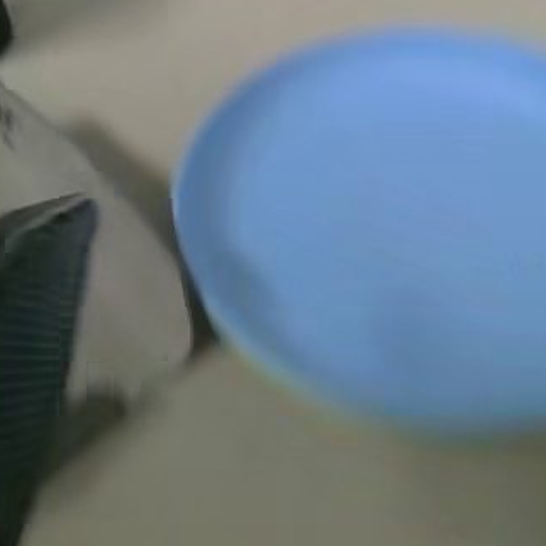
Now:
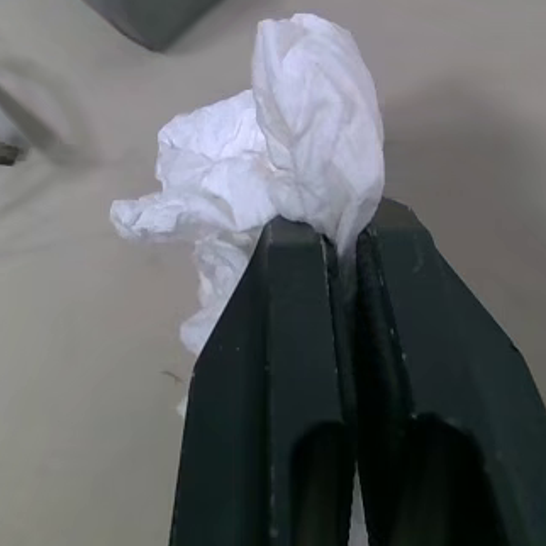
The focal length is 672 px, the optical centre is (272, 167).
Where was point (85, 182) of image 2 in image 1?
out of view
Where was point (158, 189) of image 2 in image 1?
out of view
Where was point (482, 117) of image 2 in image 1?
out of view
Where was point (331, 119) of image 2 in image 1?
out of view
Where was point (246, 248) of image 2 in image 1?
out of view
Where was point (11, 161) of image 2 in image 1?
out of view
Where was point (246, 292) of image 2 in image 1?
on the gripper
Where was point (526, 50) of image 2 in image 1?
out of view
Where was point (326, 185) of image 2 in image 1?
out of view
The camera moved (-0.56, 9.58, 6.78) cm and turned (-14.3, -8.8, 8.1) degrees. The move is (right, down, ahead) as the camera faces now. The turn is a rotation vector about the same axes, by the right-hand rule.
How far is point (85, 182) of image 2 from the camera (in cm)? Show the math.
Same point in image 1: out of view, so can't triangulate
Depth by eye ≈ 15.4 cm
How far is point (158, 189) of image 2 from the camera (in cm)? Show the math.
Same point in image 1: out of view, so can't triangulate
Depth by eye ≈ 14.6 cm
